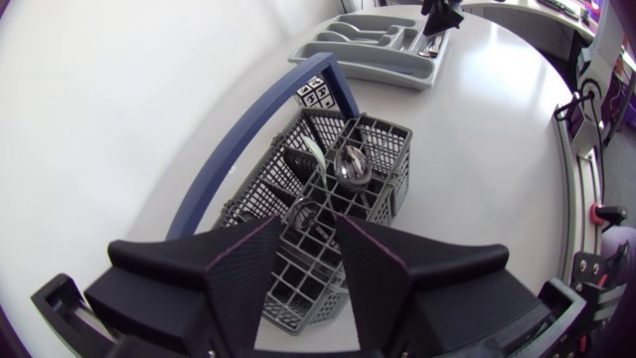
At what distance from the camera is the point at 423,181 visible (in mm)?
294

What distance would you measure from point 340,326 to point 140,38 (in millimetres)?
756

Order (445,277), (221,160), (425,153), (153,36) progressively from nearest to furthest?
(445,277), (221,160), (425,153), (153,36)

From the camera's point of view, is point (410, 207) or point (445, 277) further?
point (410, 207)

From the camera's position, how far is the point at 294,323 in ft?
0.479

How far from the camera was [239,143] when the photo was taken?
13.7 cm

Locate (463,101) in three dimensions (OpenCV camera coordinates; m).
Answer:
(0.289, -0.113, 0.338)

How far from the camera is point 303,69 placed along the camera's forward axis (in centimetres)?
16.8

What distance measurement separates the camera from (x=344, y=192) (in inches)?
7.87

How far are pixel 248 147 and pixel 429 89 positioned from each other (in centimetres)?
38.5

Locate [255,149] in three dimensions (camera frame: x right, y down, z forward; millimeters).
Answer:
(-111, -27, 464)

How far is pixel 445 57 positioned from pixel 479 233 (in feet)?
1.342

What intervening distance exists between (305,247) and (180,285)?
0.518 feet

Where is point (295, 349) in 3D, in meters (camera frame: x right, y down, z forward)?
(-0.017, 0.245, 0.220)

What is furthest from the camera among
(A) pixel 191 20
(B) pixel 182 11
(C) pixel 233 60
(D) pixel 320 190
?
(C) pixel 233 60

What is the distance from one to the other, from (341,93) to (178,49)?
0.580 m

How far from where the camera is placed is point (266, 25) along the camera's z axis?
76.2 cm

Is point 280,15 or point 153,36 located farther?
point 280,15

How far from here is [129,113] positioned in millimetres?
453

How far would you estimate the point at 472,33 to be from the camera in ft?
1.447

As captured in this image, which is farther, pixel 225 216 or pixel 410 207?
pixel 410 207

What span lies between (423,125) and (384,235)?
0.331 meters

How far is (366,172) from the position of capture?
0.185 m
